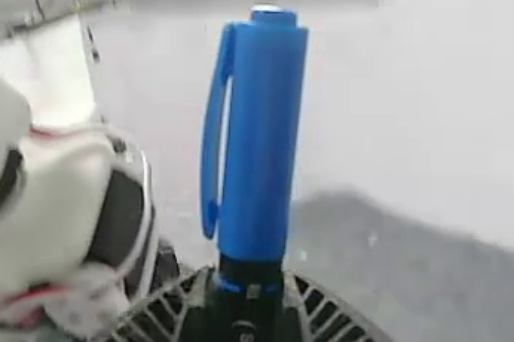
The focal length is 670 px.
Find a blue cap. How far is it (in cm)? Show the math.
Pixel: (263, 49)
Edges: (237, 259), (263, 6)
Size in the image = √((263 - 237)² + (259 - 6)²) = 254 px
Actual size ≈ 4.3 cm
Depth = focal length · actual size / size in the image = 670 · 4.3 / 254 = 11.3 cm
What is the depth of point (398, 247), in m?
0.596
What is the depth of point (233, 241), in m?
0.114
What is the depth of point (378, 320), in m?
0.502
